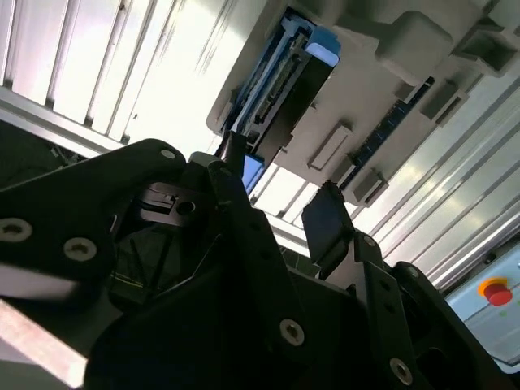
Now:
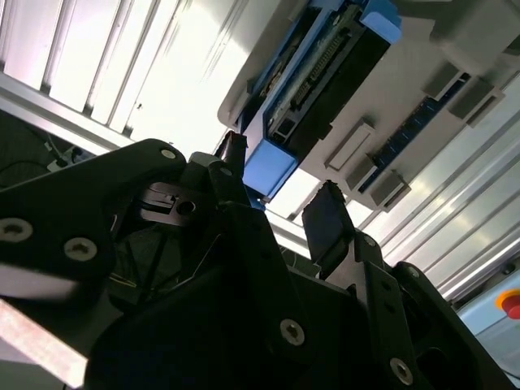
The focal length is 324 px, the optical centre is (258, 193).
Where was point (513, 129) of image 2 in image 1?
[484, 127]
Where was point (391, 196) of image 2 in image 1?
[370, 192]
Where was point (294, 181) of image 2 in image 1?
[281, 181]
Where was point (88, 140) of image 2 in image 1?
[89, 148]
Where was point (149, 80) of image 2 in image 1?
[142, 93]
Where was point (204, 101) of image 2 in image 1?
[193, 110]
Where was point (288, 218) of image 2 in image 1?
[277, 216]
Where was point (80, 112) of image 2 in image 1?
[82, 124]
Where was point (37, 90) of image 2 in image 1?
[42, 105]
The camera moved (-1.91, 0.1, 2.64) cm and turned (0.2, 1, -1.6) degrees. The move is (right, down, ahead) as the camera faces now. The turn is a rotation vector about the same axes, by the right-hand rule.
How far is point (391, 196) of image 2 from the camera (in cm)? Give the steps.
Same point in image 1: (370, 192)
Lens distortion: small
Corrected for the turn = (370, 192) rotated by (-0.2, -1, 1.6) degrees = (364, 196)
Parallax in x = 364 - 391 = -27 px
Pixels from centre = 364 - 258 = 106 px
Depth = (focal length * move right - pixels from centre * move ahead) / parallax = (324 * (-1.91) - 106 * 2.64) / (-27) = (-618.84 - 279.84) / (-27) = -898.68 / (-27) = 33.3 cm
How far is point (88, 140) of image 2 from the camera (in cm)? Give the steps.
Same point in image 1: (89, 148)
Lens distortion: small
Corrected for the turn = (89, 148) rotated by (-0.2, -1, 1.6) degrees = (83, 144)
Parallax in x = 83 - 88 = -5 px, too small to triangulate
Depth ~ 32.3 cm
